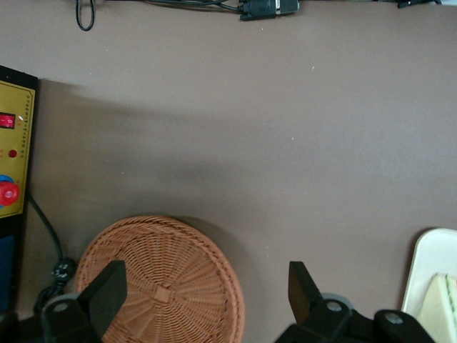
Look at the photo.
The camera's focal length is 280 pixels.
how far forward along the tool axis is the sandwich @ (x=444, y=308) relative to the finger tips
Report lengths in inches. Approx. 8.2 inches
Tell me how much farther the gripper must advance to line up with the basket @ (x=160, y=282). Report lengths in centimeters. Approx. 29.1 centimeters
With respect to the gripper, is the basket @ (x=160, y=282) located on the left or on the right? Left
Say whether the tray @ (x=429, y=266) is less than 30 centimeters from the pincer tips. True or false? False
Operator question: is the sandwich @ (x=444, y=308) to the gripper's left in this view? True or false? False
